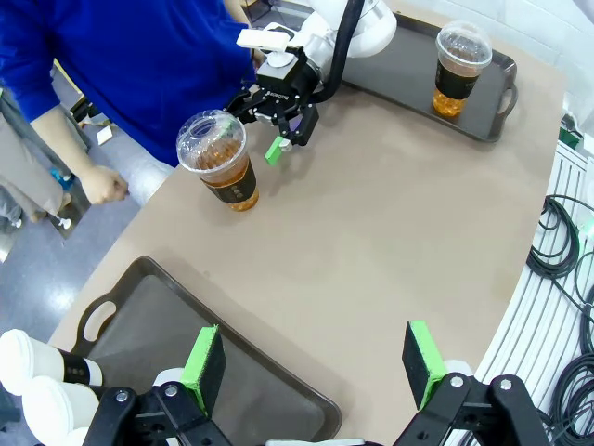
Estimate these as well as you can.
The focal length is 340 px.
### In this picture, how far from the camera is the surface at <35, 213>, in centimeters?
around 156.6 centimeters

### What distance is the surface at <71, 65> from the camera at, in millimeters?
around 463 millimeters

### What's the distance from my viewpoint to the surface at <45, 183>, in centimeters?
around 144.1 centimeters

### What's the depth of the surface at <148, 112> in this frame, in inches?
around 23.2 inches

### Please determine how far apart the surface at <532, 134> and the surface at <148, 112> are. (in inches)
around 29.4 inches

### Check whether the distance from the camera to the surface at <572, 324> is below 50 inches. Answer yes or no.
yes

